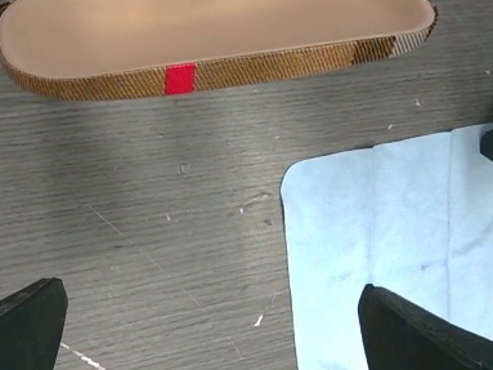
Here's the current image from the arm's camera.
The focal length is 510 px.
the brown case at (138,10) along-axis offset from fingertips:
11 cm
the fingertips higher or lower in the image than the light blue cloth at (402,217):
lower
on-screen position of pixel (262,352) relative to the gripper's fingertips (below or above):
below
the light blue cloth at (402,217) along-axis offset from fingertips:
9 cm
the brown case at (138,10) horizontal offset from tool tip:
left by 3 cm
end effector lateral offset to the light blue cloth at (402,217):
right by 10 cm
